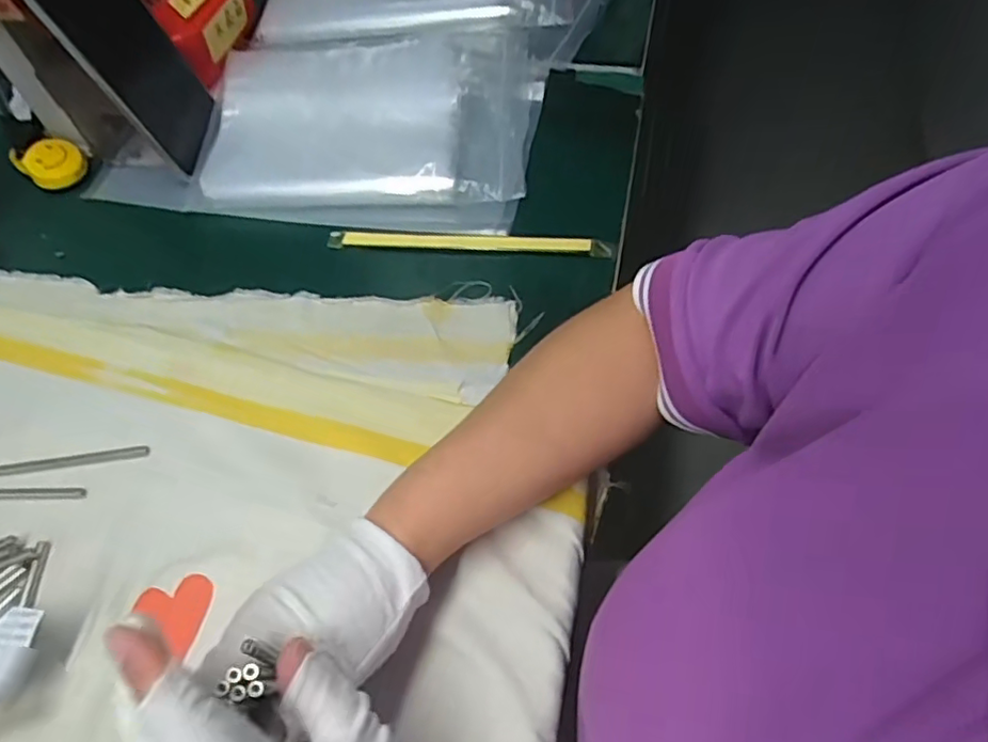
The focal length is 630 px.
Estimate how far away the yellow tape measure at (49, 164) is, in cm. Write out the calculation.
Edges: (10, 161), (89, 161)
Real size ≈ 6.2 cm
Size in pixels = 89 - 10 = 79 px
Distance from the camera = focal length × real size / size in pixels = 630 × 6.2 / 79 = 49.4 cm
